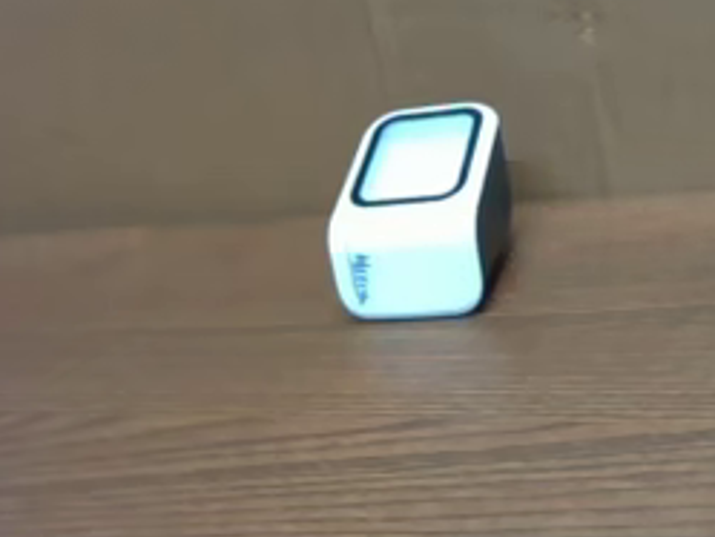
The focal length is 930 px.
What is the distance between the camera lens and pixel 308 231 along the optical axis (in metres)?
0.72

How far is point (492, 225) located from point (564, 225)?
0.08 meters

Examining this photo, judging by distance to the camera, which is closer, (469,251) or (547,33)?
(469,251)

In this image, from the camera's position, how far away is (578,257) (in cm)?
56.0

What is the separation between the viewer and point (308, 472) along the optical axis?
442 millimetres

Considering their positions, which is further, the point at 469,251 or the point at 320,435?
the point at 469,251

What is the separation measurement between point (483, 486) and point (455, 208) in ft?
0.58

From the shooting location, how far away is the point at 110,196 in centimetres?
85.8

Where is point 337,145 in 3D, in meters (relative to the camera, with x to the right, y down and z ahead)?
(-0.012, -0.094, 0.722)

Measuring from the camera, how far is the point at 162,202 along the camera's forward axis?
0.83 meters

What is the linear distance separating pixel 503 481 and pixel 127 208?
0.54 meters

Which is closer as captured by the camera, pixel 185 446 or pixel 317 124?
pixel 185 446

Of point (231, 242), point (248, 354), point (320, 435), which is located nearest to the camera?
point (320, 435)

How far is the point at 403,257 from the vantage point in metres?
0.53

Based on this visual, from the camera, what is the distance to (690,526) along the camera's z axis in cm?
33.6

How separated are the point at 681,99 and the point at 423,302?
0.730 feet

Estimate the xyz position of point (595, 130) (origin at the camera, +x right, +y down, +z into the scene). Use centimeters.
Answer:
(16.4, -9.5, 62.2)

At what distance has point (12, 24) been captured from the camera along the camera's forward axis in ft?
2.67

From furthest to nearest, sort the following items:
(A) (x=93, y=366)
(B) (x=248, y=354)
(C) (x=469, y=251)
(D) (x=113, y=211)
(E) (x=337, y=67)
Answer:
(D) (x=113, y=211) > (E) (x=337, y=67) > (A) (x=93, y=366) > (B) (x=248, y=354) > (C) (x=469, y=251)

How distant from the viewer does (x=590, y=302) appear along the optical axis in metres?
0.51

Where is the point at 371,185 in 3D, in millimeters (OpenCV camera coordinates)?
(11, -49, 560)

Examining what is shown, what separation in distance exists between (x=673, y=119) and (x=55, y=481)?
42.0 centimetres

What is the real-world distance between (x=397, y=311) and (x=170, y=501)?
0.16 metres
